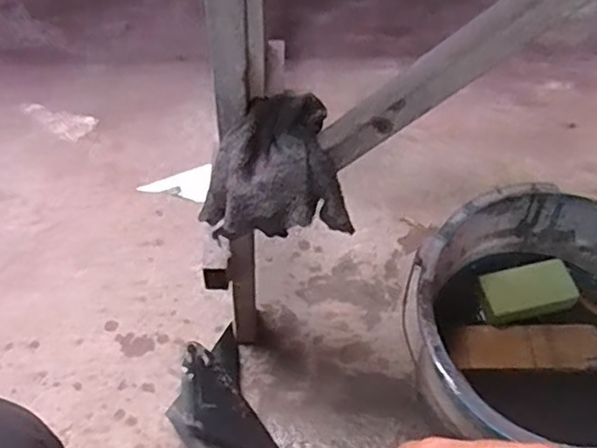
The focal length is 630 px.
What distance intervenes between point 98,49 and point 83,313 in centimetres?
51.8

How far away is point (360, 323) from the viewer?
2.697 ft

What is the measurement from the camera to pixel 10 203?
921mm

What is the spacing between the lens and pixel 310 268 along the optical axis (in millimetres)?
863

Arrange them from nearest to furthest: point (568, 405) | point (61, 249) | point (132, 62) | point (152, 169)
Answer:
1. point (568, 405)
2. point (61, 249)
3. point (152, 169)
4. point (132, 62)

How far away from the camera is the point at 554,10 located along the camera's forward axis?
39.2 cm

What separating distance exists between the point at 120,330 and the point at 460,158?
551 mm

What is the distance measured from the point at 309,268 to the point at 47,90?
1.814 feet

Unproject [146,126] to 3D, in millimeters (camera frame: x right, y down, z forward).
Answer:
(-250, -160, 1034)

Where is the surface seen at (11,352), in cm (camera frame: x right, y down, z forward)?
(-36.6, 16.3, 79.8)

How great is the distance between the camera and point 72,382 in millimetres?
777

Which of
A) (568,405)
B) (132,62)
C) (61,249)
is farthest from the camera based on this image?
(132,62)

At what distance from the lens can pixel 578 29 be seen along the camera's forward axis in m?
1.132

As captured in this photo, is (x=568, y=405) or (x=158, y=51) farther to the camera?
(x=158, y=51)

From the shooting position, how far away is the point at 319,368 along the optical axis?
31.37 inches

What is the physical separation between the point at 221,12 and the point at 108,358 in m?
0.525

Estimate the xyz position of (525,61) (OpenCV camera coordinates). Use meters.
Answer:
(0.386, -0.276, 1.086)

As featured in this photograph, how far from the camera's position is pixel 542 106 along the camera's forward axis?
3.417 ft

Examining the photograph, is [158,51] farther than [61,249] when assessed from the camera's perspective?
Yes

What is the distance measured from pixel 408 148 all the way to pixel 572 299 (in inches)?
14.12

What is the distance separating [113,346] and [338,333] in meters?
0.288

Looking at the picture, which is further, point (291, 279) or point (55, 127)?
point (55, 127)

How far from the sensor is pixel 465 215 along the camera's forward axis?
0.628 metres
